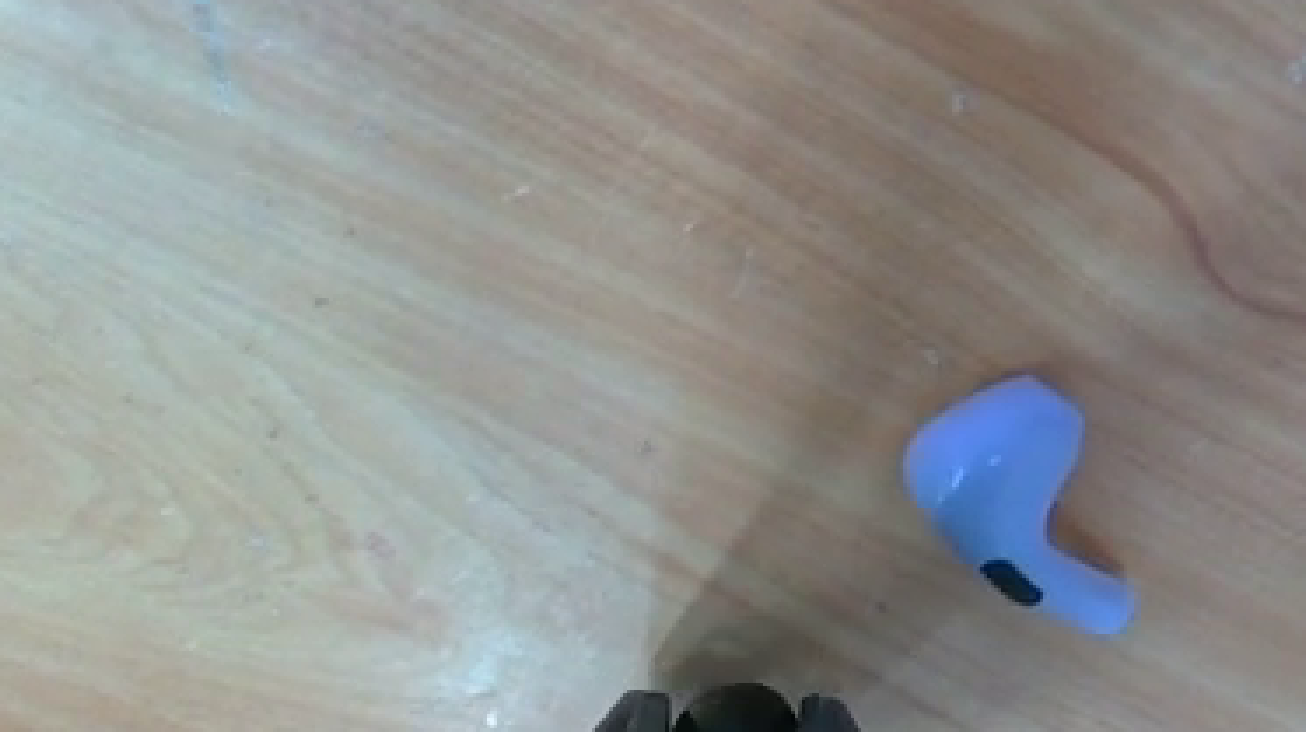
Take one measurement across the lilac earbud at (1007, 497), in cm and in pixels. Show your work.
Real span ≈ 2.0 cm
Opposite edges: (977, 394), (1039, 606)
Apparent span = √((1039 - 977)² + (606 - 394)²) = 221 px
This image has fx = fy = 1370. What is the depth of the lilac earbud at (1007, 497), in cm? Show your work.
Distance = focal length · real span / apparent span = 1370 · 2.0 / 221 = 12.4 cm
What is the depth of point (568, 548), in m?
0.141
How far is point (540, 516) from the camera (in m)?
0.139
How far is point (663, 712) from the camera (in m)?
0.141
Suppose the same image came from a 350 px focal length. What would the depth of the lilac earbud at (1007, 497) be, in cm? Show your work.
Distance = focal length · real span / apparent span = 350 · 2.0 / 221 = 3.2 cm
